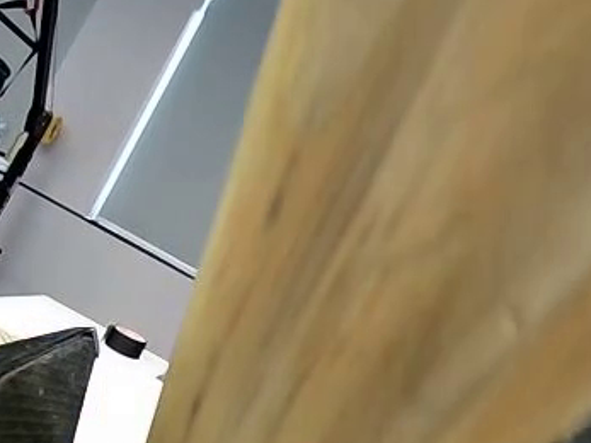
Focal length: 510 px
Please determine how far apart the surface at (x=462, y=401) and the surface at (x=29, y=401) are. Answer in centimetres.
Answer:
5.7
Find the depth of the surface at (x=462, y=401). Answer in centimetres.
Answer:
5.5
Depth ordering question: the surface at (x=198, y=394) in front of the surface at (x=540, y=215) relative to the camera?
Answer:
no
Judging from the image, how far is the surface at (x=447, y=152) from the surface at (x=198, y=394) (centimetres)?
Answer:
4.8
